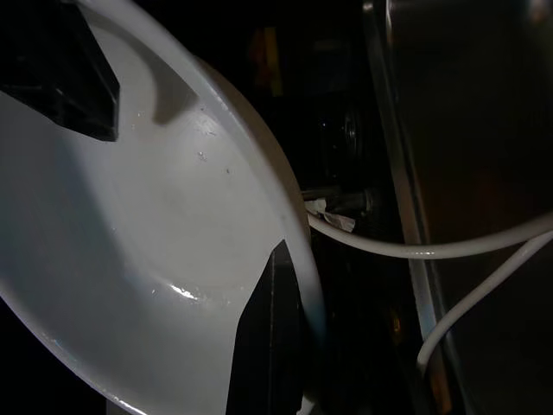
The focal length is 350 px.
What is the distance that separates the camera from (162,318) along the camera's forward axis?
0.15m

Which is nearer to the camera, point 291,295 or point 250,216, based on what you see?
point 291,295

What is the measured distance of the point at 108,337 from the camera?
0.14 metres

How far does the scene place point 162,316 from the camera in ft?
0.49

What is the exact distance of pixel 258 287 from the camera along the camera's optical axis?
0.08 metres

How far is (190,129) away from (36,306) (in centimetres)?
9.4

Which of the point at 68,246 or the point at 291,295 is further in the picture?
the point at 68,246

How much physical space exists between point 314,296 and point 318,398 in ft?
0.07

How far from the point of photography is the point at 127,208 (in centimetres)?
14.6

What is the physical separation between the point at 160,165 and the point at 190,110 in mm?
28

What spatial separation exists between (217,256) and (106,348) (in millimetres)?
61

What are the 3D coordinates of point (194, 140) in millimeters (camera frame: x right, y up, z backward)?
(-29, 22, -118)

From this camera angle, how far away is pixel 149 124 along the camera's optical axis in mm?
121

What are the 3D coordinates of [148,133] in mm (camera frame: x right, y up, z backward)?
(-47, 25, -124)

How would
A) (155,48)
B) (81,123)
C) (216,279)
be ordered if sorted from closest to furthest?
(155,48) < (81,123) < (216,279)

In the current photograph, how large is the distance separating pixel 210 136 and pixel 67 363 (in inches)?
4.12

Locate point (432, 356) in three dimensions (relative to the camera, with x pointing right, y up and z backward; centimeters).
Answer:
(14.8, -14.8, -34.3)

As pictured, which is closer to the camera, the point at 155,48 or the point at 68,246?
the point at 155,48

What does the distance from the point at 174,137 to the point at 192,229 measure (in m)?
0.04

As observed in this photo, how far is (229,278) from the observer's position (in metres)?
0.14

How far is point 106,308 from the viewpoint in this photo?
0.15 metres

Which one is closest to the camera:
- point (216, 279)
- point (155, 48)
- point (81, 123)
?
point (155, 48)

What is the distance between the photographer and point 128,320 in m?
0.15
